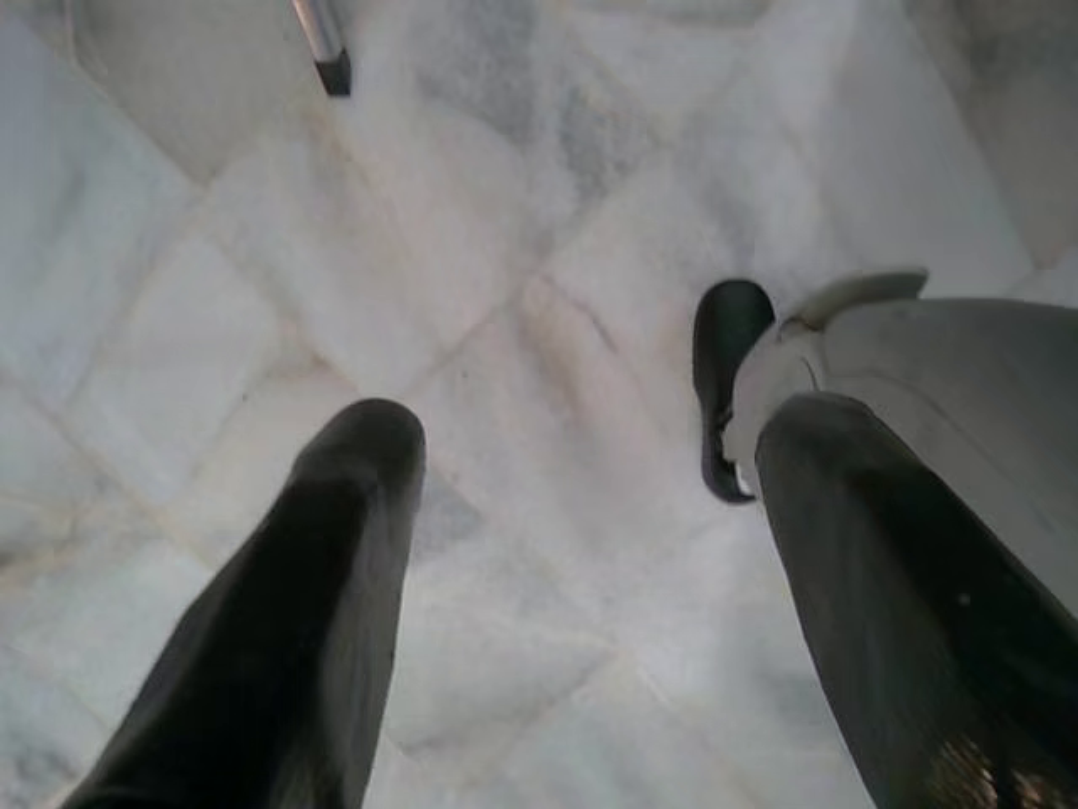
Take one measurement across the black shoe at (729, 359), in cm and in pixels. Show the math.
Actual size ≈ 18.5 cm
Edges: (714, 493), (739, 280)
Apparent size = √((739 − 714)² + (493 − 280)²) = 214 px
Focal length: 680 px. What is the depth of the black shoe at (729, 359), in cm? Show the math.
Distance = focal length × actual size / apparent size = 680 × 18.5 / 214 = 58.8 cm
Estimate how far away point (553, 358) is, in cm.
60.7
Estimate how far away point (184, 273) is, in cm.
63.3
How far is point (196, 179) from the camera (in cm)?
61.4
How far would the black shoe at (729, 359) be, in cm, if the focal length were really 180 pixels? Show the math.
Distance = focal length × actual size / apparent size = 180 × 18.5 / 214 = 15.6 cm
